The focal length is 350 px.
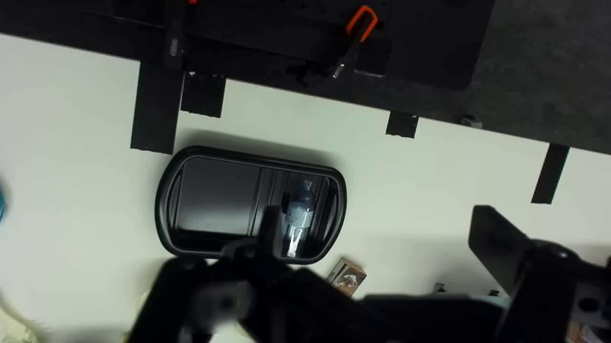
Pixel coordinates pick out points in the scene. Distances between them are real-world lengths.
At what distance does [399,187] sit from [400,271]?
160 mm

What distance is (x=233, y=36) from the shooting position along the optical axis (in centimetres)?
42.2

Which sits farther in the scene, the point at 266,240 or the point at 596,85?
the point at 596,85

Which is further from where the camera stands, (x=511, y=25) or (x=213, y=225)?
(x=511, y=25)

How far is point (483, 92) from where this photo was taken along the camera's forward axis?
50.86 inches

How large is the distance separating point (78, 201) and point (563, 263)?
488 mm

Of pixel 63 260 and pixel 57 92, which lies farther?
pixel 63 260

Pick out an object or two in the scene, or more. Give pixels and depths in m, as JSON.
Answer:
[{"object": "pale-labelled bottle", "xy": [300, 215], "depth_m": 0.481}]

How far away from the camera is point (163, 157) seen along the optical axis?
44.6 centimetres

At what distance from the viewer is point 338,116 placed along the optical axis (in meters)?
0.491

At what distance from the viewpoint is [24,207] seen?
16.56 inches

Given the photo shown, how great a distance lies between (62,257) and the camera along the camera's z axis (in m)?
0.451

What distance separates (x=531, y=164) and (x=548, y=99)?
976mm

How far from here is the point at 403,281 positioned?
618 mm

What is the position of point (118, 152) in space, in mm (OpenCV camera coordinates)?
(-231, -24, 430)

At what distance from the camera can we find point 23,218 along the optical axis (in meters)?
0.424

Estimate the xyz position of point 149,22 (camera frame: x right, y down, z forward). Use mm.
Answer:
(-178, -170, 397)

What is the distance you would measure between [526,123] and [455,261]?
1.016m
